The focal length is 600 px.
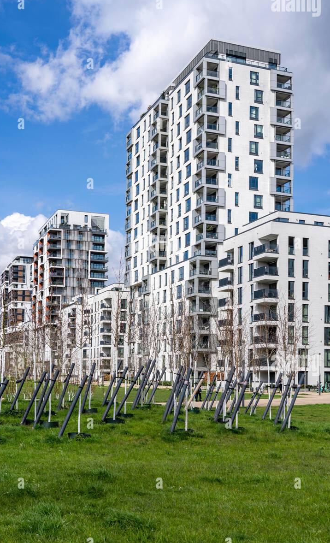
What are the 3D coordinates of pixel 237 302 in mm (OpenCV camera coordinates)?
(9156, 3868, 75494)

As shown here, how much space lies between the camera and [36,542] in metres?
7.18

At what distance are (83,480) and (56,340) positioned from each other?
1974 inches

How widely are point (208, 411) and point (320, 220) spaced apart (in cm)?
5564

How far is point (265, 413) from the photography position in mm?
22570

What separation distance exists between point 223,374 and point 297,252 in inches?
705

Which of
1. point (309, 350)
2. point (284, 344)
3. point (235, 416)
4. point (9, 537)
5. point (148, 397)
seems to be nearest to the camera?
point (9, 537)

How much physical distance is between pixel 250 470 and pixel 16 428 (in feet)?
25.3

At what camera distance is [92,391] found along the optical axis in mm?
33944

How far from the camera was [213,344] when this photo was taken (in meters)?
77.9

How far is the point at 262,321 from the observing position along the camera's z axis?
69.0 meters

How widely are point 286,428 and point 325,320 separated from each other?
56526 mm

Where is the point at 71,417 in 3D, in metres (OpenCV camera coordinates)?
(-3.07, 4.81, 19.65)

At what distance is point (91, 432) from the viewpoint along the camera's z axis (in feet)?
55.1

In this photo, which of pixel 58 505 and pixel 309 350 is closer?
pixel 58 505

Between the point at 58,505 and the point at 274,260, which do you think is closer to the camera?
the point at 58,505

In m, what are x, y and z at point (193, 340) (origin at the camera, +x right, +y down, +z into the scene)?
(3.80, 9.16, 79.07)

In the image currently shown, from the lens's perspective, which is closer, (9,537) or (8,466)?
(9,537)

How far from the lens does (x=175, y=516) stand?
851cm

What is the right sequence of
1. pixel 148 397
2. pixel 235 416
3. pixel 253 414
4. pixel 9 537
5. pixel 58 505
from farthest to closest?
pixel 148 397, pixel 253 414, pixel 235 416, pixel 58 505, pixel 9 537

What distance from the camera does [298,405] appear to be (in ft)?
119

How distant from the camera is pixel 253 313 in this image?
73.1 metres

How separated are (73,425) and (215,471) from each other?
711cm
